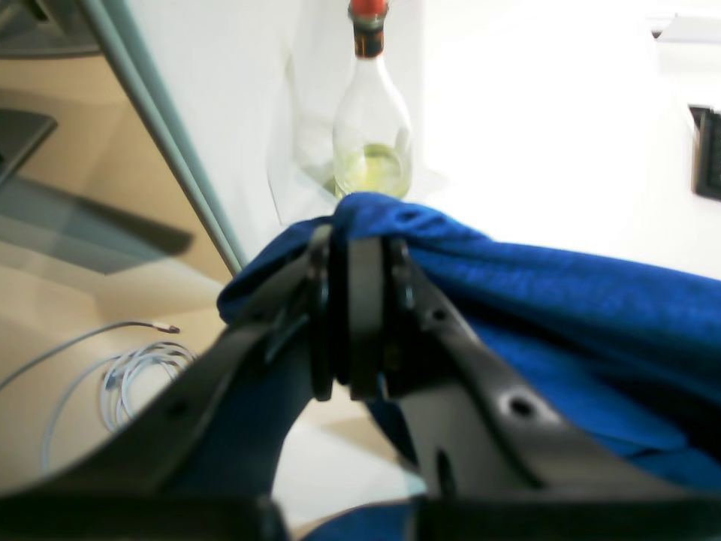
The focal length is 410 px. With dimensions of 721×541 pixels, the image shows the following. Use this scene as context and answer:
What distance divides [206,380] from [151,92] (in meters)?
0.241

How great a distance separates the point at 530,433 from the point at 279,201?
1.556 feet

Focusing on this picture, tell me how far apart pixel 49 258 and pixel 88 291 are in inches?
3.53

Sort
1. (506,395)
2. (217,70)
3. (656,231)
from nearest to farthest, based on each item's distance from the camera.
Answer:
1. (506,395)
2. (217,70)
3. (656,231)

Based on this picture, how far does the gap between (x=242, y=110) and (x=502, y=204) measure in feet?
1.004

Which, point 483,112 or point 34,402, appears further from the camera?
point 483,112

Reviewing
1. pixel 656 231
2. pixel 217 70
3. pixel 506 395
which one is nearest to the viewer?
pixel 506 395

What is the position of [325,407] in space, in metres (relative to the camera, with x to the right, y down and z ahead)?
(-0.034, 0.131, 0.387)

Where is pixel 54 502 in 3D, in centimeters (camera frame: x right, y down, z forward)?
(-3.0, 2.3, 3.9)

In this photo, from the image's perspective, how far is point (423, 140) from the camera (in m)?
0.560

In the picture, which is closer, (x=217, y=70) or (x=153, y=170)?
(x=217, y=70)

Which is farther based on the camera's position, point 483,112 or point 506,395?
point 483,112

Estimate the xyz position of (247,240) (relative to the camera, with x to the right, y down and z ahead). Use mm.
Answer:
(-112, -29, 402)

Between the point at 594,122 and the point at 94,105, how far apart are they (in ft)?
2.529

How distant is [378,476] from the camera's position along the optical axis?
1.151ft

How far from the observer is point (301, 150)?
1.863ft

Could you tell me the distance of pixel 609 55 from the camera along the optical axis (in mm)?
602

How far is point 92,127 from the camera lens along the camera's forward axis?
0.644 metres

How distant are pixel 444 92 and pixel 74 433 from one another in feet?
2.040

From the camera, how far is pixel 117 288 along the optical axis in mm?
477

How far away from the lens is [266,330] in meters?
0.080

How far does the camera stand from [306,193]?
52.6 cm

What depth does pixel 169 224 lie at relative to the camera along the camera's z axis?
521mm
